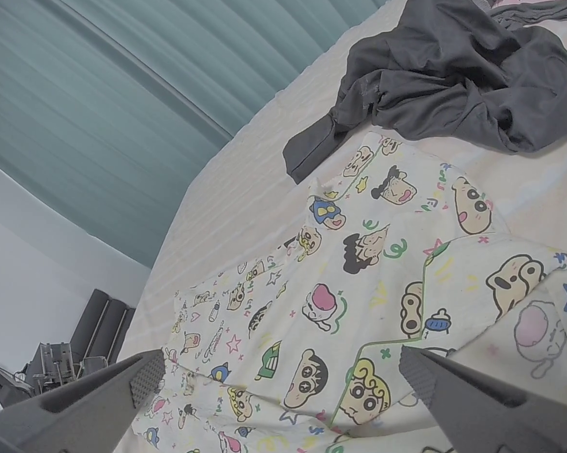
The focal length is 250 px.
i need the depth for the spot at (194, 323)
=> about 42.1 cm
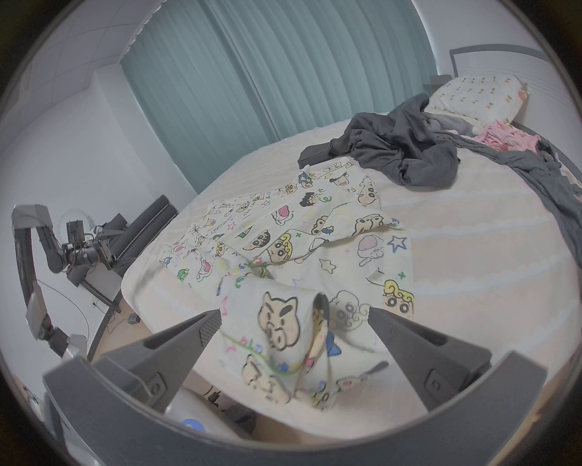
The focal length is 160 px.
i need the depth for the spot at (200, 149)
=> about 173.5 cm
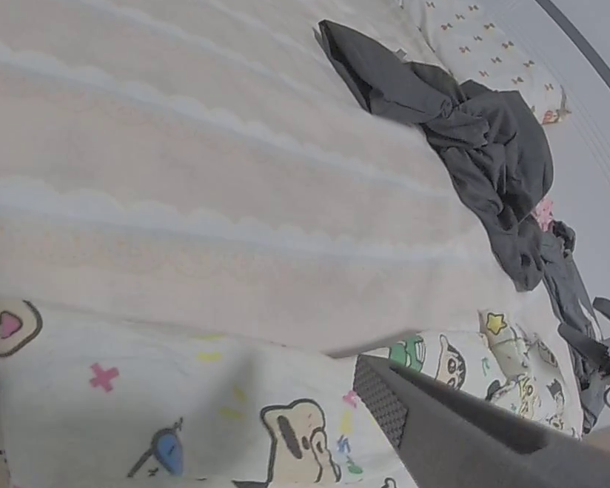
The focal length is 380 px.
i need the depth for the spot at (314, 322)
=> about 20.6 cm
